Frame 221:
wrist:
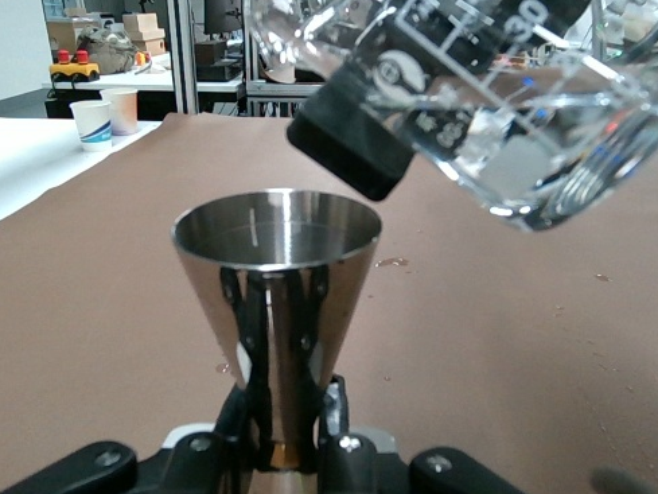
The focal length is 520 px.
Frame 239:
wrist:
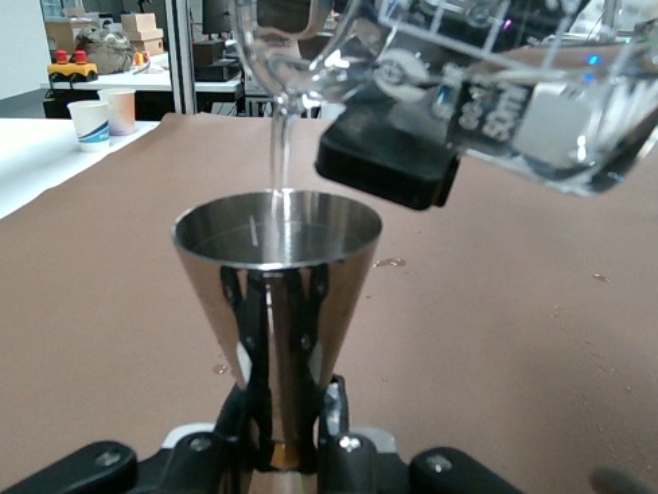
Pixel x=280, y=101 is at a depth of 17cm.
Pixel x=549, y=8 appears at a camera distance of 14cm.
